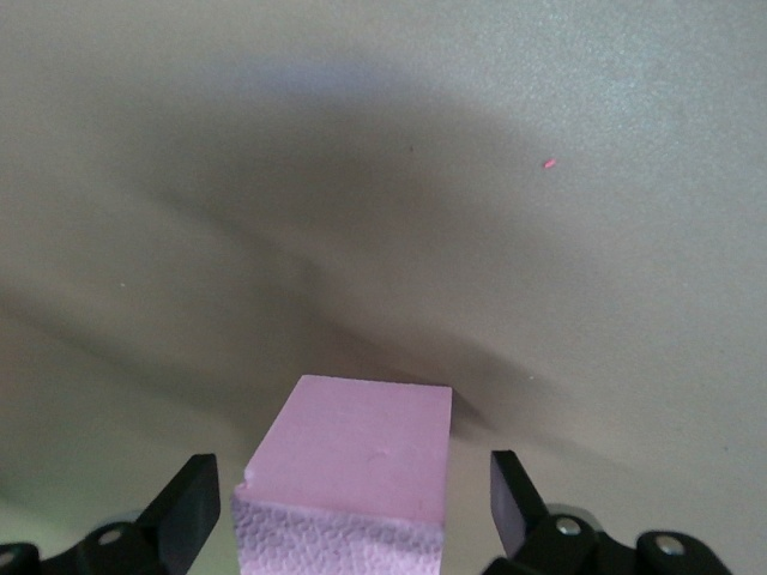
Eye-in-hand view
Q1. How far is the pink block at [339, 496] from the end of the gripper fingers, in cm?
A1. That's about 4.2 cm.

